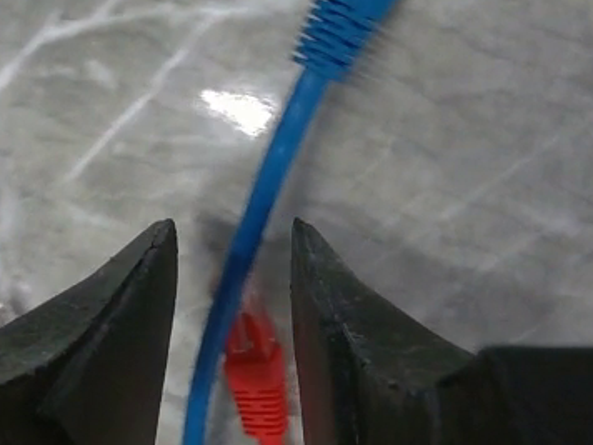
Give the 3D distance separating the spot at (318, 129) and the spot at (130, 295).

6.5 cm.

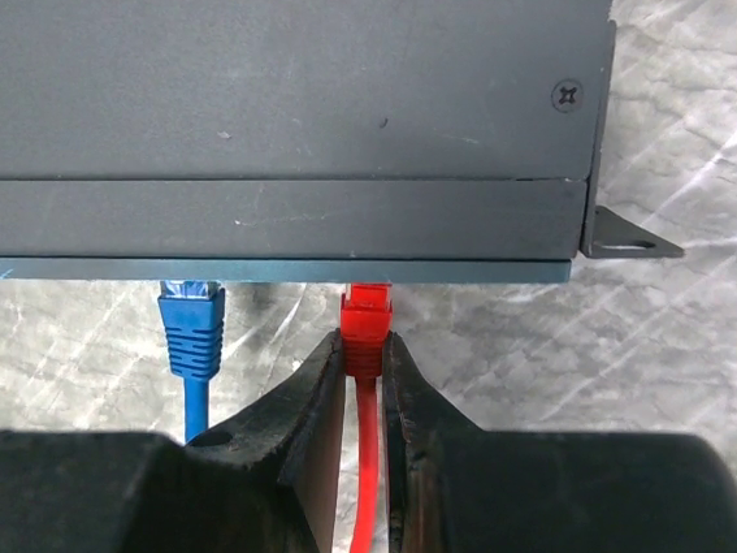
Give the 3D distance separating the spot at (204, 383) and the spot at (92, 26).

8.0 cm.

